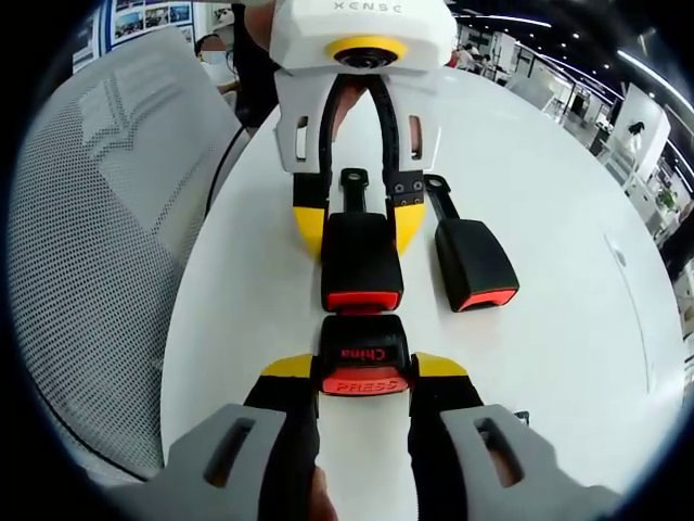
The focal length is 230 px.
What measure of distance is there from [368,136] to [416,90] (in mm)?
202

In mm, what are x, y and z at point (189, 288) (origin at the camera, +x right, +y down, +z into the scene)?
(-134, 21, 153)

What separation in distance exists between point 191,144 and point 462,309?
12.43 inches

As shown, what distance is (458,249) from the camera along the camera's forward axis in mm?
148

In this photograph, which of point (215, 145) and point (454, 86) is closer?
point (215, 145)

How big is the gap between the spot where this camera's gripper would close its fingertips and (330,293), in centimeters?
4.8

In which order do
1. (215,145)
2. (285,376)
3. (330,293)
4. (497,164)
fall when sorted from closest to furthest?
(285,376) → (330,293) → (215,145) → (497,164)

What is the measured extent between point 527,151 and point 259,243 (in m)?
0.47

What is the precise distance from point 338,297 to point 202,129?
0.27m

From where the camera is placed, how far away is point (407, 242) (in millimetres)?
159

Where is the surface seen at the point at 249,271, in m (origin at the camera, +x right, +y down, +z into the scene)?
(-0.080, 0.007, 0.164)

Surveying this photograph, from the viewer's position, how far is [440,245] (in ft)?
0.54

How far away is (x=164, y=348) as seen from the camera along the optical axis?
0.439 feet

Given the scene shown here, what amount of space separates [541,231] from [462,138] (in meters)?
0.19

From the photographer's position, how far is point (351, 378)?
10.4 centimetres

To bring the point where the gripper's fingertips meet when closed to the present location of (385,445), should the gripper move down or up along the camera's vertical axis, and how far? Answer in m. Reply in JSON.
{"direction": "down", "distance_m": 0.044}

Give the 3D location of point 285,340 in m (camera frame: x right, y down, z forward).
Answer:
(-0.043, 0.050, 0.137)

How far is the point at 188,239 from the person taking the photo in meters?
0.19

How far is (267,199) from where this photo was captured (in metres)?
0.21

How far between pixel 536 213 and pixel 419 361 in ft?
0.84

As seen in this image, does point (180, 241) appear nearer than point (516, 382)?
No

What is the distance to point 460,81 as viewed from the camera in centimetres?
59.7

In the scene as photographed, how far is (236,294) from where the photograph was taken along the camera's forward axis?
0.15 metres

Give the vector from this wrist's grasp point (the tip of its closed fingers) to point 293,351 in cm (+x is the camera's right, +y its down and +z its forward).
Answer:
(-4.2, -0.6, 0.7)

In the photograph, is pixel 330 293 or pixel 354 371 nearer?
pixel 354 371

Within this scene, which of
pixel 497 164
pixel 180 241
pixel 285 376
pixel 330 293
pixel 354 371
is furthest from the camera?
pixel 497 164

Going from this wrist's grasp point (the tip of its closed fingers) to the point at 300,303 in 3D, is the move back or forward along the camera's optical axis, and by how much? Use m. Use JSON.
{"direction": "forward", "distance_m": 0.026}
